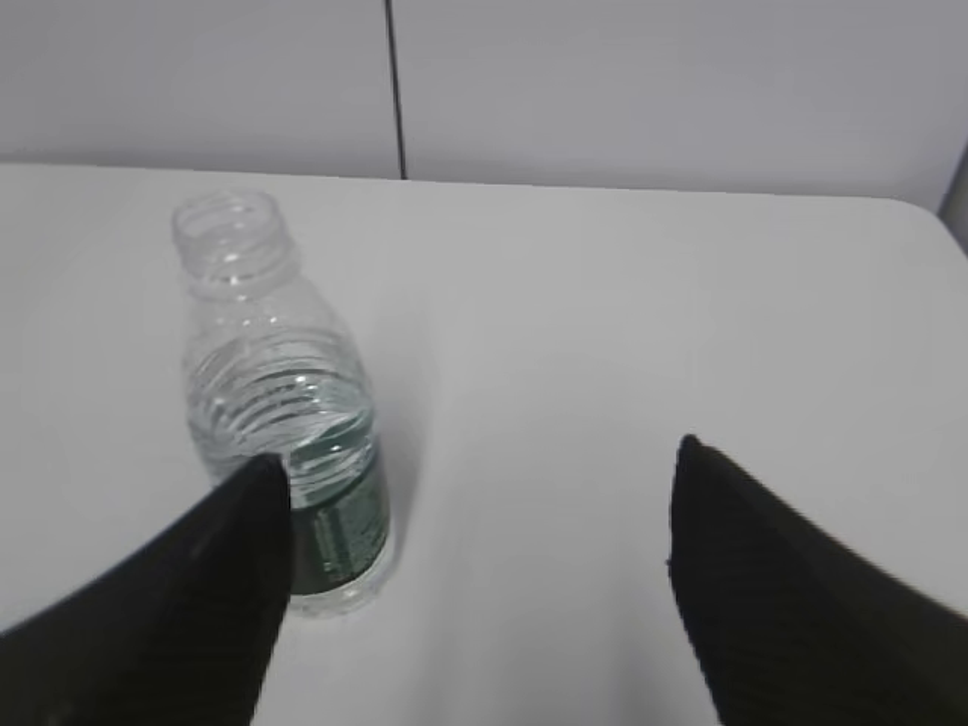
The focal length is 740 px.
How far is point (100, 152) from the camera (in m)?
0.57
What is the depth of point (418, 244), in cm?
48.7
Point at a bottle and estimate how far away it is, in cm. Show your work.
Location: (259, 348)
Endpoints: (190, 435), (362, 367)
Size in the image = √((362 - 190)² + (435 - 367)²) = 185 px
Real size ≈ 5.7 cm
Distance = focal length × real size / size in the image = 740 × 5.7 / 185 = 22.8 cm
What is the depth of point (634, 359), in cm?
41.1
